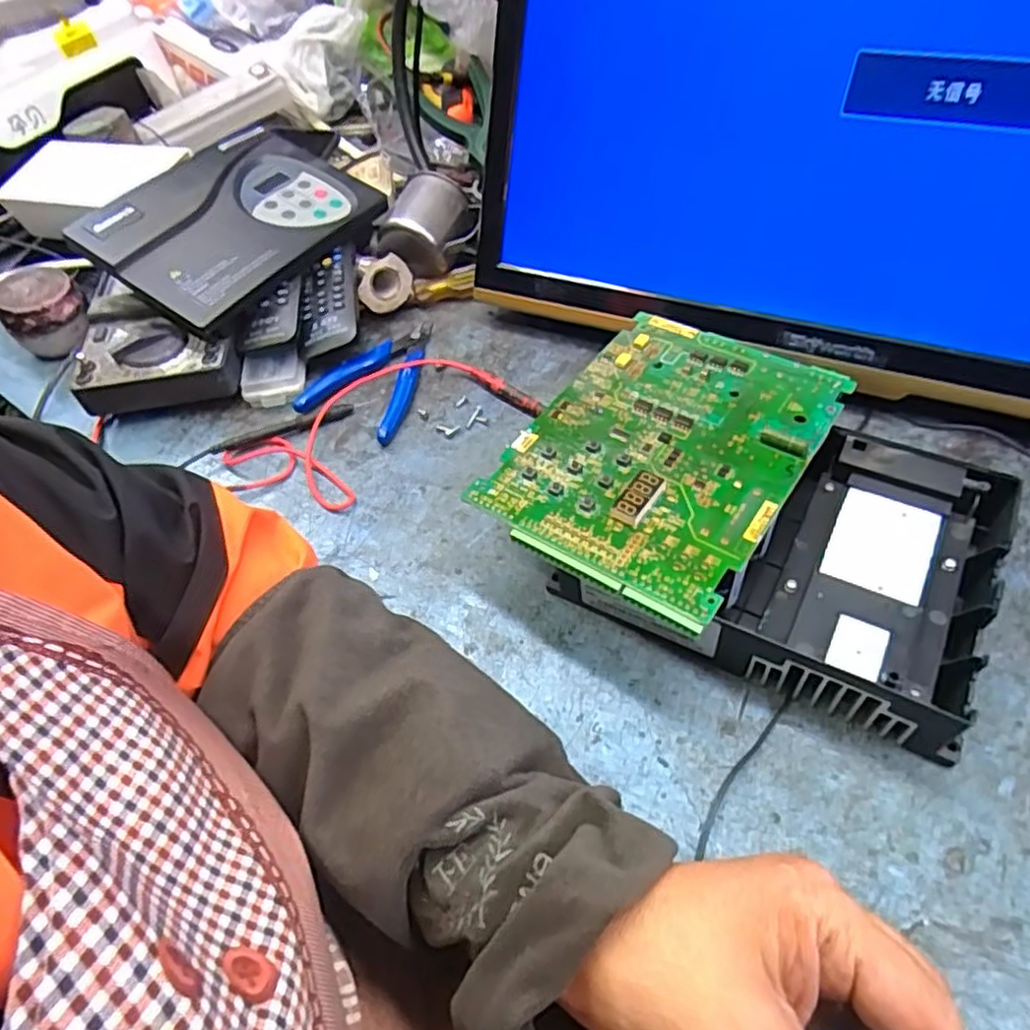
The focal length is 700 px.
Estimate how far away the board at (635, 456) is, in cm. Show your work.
Opposite edges: (727, 336), (582, 577)
Actual size across the view ≈ 15.3 cm
Apparent size = √((727 − 582)² + (577 − 336)²) = 281 px
Distance from the camera = focal length × actual size ÷ apparent size = 700 × 15.3 ÷ 281 = 38.1 cm
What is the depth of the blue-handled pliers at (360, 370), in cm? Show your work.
Opposite edges: (427, 326), (380, 445)
Actual size across the view ≈ 9.5 cm
Apparent size = √((427 − 380)² + (445 − 326)²) = 128 px
Distance from the camera = focal length × actual size ÷ apparent size = 700 × 9.5 ÷ 128 = 52.0 cm
